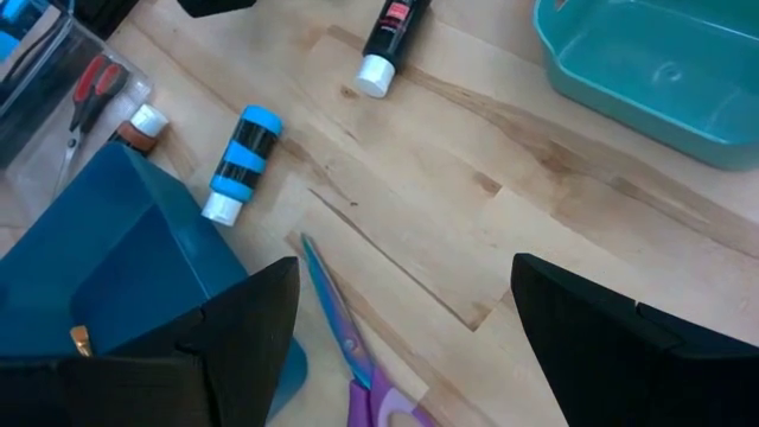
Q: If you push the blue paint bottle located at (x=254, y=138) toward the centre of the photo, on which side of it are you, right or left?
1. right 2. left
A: 2
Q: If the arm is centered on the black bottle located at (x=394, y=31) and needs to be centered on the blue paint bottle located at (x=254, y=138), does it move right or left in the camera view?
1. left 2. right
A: 1
